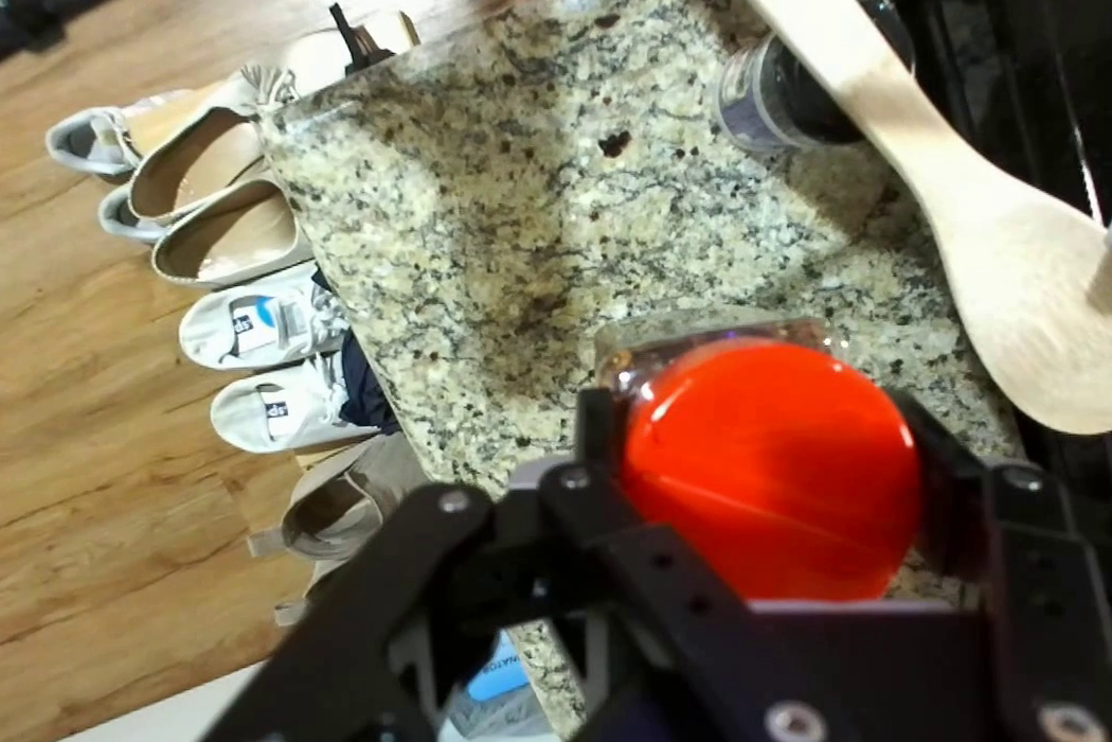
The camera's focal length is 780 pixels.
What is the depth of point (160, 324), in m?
1.19
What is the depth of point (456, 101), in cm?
33.9
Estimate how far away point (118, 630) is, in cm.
130.7
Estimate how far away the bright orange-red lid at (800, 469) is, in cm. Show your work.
Real span ≈ 5.4 cm
Edges: (623, 466), (917, 471)
Span in the image = √((917 - 623)² + (471 - 466)²) = 294 px
Distance from the camera = focal length · real span / span in the image = 780 · 5.4 / 294 = 14.3 cm
